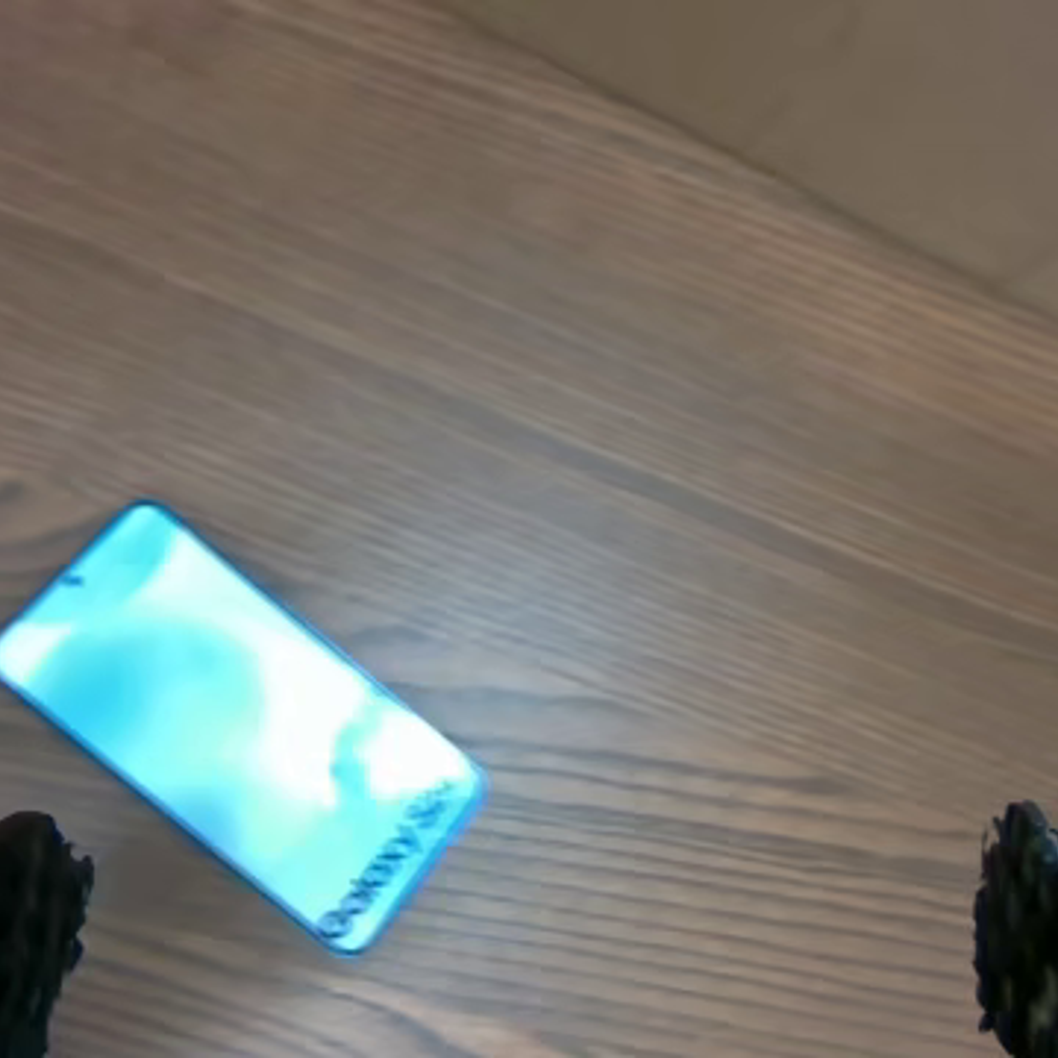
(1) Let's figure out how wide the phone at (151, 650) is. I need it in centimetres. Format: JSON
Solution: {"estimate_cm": 7.4}
